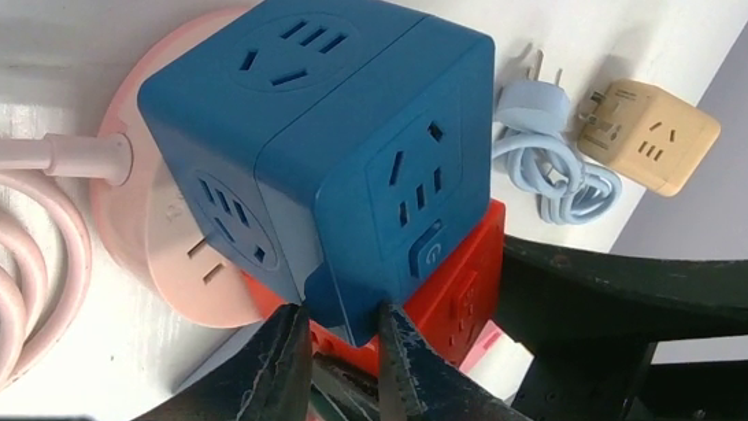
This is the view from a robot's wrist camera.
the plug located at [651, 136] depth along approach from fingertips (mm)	217
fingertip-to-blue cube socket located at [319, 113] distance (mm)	51
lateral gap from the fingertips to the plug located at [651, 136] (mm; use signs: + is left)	-189
